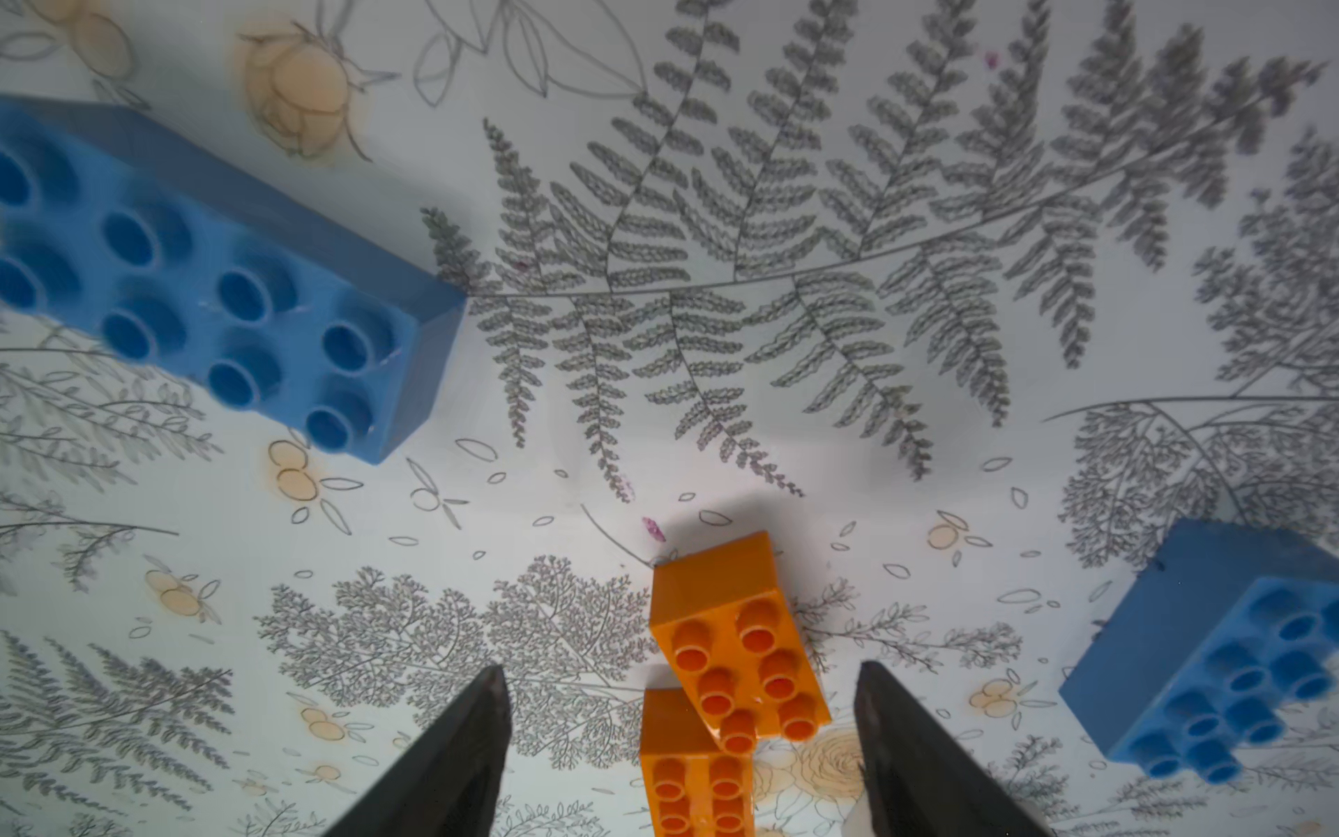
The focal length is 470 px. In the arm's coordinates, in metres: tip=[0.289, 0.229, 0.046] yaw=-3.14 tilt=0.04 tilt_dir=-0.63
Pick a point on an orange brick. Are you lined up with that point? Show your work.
Orange brick: at (722, 626)
Spot straight below the gripper: (681, 627)
Error right in the image ≈ 0.010 m
Error up in the image ≈ 0.001 m
Image right, in the arm's axes = (cos(yaw), sin(yaw)) = (cos(-3.14), sin(-3.14)) = (-1.000, -0.002)
Image up, in the arm's axes = (-sin(yaw), cos(yaw)) = (0.002, -1.000)
Move = error right × image right + error up × image up = 0.010 × (-1.000, -0.002) + 0.001 × (0.002, -1.000) = (-0.010, -0.001) m
Target = tip + move = (0.289, 0.229) + (-0.010, -0.001) = (0.279, 0.228) m
Length of the move = √((-0.010)² + (-0.001)²) = 0.010 m
Lined up (within 0.02 m)? 0.010 < 0.02, so yes
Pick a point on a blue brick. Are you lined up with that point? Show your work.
Blue brick: at (155, 248)
Spot straight below the gripper: (681, 627)
Error right in the image ≈ -0.078 m
Error up in the image ≈ 0.078 m
Image right, in the arm's axes = (cos(yaw), sin(yaw)) = (cos(-3.14), sin(-3.14)) = (-1.000, -0.002)
Image up, in the arm's axes = (-sin(yaw), cos(yaw)) = (0.002, -1.000)
Move = error right × image right + error up × image up = -0.078 × (-1.000, -0.002) + 0.078 × (0.002, -1.000) = (0.078, -0.078) m
Target = tip + move = (0.289, 0.229) + (0.078, -0.078) = (0.367, 0.151) m
Length of the move = √(0.078² + (-0.078)²) = 0.110 m
Lined up (within 0.02 m)? 0.110 ≥ 0.02, so no
